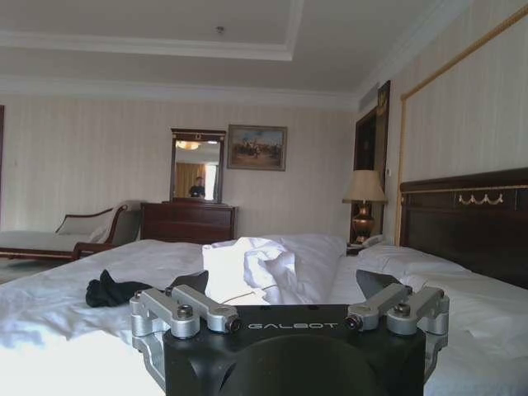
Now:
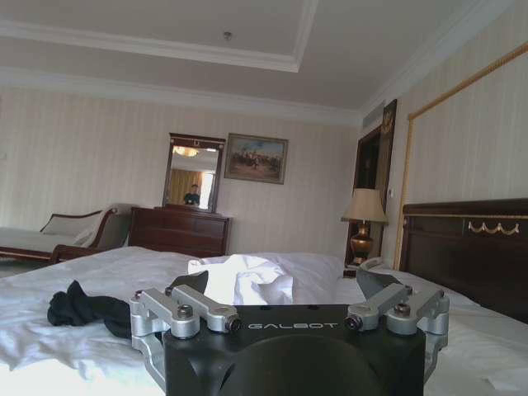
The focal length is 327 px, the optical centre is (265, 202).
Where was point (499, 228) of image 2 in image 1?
[486, 199]
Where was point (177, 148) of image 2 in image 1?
[179, 142]
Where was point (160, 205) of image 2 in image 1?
[167, 199]
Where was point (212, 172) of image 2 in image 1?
[215, 164]
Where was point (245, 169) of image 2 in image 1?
[247, 159]
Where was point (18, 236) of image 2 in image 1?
[36, 238]
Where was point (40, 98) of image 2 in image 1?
[43, 104]
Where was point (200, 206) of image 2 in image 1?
[206, 198]
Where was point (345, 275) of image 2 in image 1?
[348, 254]
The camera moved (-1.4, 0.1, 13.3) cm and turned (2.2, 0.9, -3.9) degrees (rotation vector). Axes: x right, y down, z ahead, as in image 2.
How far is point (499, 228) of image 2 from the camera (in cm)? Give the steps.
Match in image 1: (486, 199)
Lens distortion: small
With the camera's turn undone = (486, 199) rotated by (-2.2, -0.9, 3.9) degrees = (478, 226)
Parallax in x = 478 - 499 = -21 px
Pixels from centre = 478 - 265 = 213 px
Depth = (focal length * move right - pixels from centre * move ahead) / parallax = (327 * (-1.4) - 213 * 13.3) / (-21) = (-457.8 - 2832.9) / (-21) = -3290.7 / (-21) = 156.7 cm
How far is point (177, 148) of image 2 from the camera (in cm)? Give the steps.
Match in image 1: (179, 142)
Lens distortion: small
With the camera's turn undone = (179, 142) rotated by (-2.2, -0.9, 3.9) degrees = (178, 149)
Parallax in x = 178 - 177 = 1 px, too small to triangulate
Estimated depth ≈ 427.6 cm
